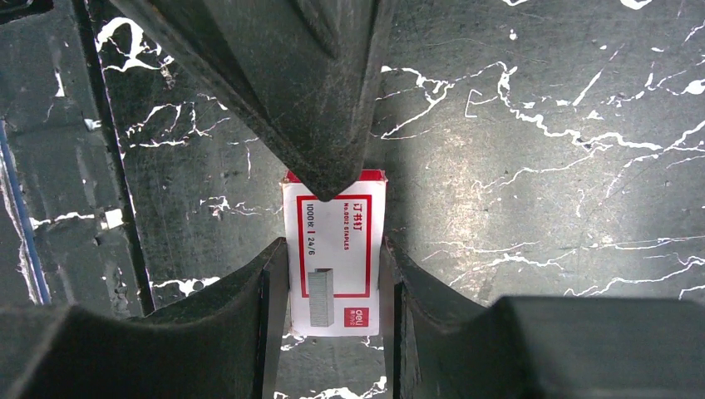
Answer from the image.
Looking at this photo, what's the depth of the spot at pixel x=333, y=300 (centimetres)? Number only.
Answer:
14.3
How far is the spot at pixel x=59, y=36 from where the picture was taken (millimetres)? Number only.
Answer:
191
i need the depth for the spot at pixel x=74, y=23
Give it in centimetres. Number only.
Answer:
18.9
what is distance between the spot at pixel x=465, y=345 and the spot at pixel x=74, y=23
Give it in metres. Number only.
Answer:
0.244
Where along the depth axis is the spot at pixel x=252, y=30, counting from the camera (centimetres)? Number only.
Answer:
6.9
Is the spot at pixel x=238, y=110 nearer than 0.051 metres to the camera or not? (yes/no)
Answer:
No
